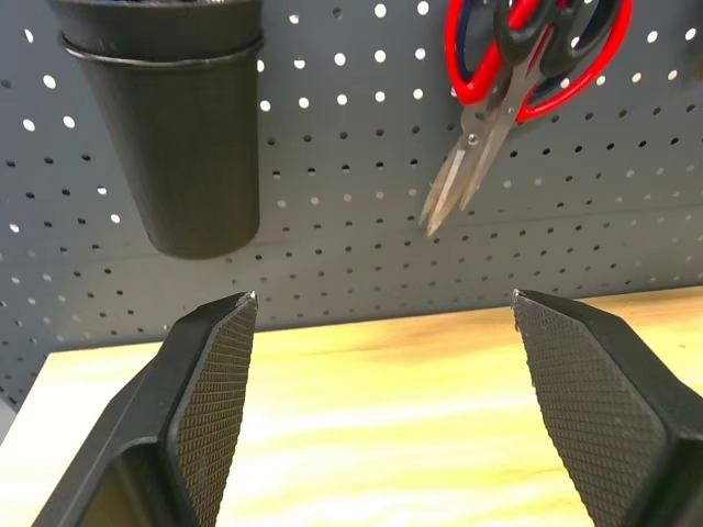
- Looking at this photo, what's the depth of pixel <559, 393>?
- Pixel <559, 393> lies at roughly 84 millimetres from the camera.
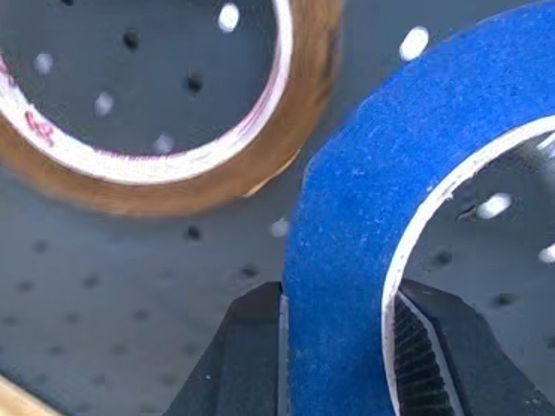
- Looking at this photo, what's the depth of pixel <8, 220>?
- Pixel <8, 220> lies at roughly 241 millimetres from the camera.
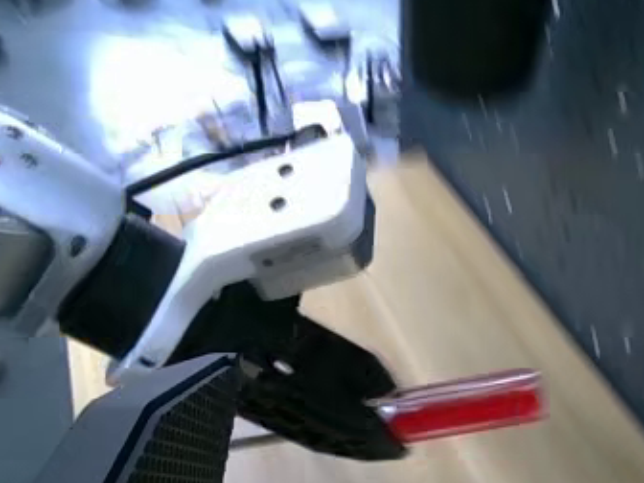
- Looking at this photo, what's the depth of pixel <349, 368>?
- Pixel <349, 368> lies at roughly 292 millimetres from the camera.
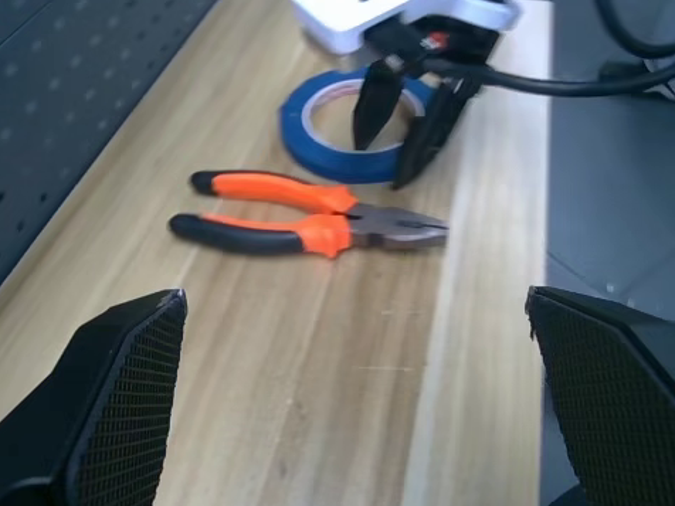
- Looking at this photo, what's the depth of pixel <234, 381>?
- Pixel <234, 381> lies at roughly 271 millimetres from the camera.
